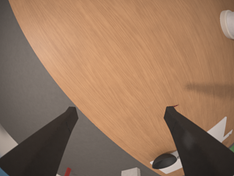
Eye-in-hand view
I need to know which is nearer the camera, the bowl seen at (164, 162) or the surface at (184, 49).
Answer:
The surface at (184, 49).
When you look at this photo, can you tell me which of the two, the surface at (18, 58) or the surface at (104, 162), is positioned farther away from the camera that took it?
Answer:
The surface at (104, 162).
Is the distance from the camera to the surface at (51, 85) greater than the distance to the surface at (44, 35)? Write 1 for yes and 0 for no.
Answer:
1
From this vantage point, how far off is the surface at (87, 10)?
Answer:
7.0 inches.
